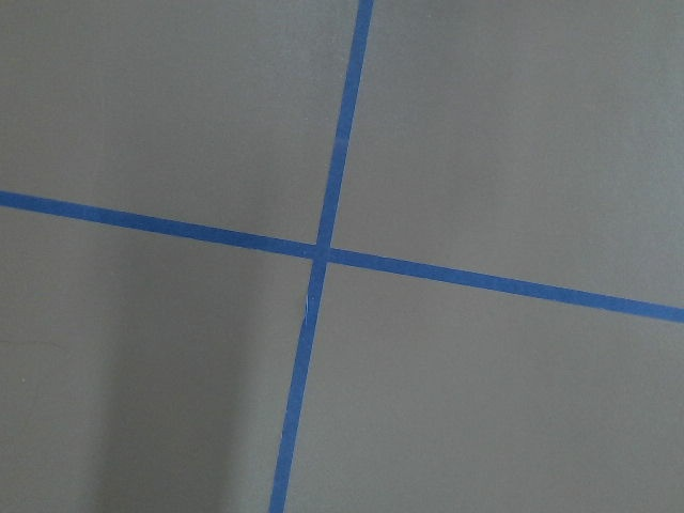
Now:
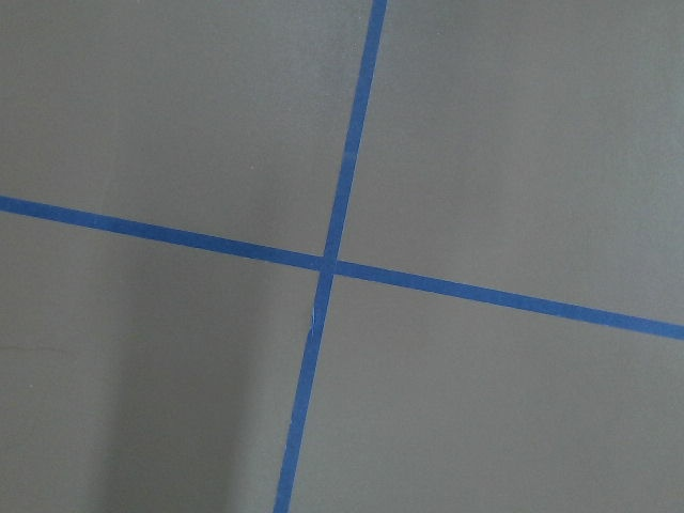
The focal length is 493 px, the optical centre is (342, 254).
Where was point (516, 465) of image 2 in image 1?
[513, 450]
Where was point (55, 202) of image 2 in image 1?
[43, 194]
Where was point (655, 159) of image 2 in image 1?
[651, 141]
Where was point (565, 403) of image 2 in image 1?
[562, 388]
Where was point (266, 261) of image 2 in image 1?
[258, 250]
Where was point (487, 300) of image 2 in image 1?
[482, 286]
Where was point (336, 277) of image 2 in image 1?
[329, 265]
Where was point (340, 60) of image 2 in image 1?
[330, 44]
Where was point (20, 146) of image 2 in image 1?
[7, 138]
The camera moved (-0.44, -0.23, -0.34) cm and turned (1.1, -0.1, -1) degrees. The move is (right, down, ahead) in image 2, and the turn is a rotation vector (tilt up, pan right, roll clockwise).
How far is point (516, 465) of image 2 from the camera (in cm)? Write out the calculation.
Same point in image 1: (513, 450)
Lens distortion: small
Corrected for the turn = (513, 450) rotated by (-1.1, 0.1, 1) degrees = (512, 464)
Shift in x = 512 - 516 = -4 px, too small to triangulate
Estimated depth ~ 34.6 cm
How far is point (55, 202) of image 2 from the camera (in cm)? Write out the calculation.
Same point in image 1: (43, 194)
Lens distortion: small
Corrected for the turn = (43, 194) rotated by (-1.1, 0.1, 1) degrees = (46, 198)
Shift in x = 46 - 55 = -9 px, too small to triangulate
Estimated depth ~ 33.4 cm
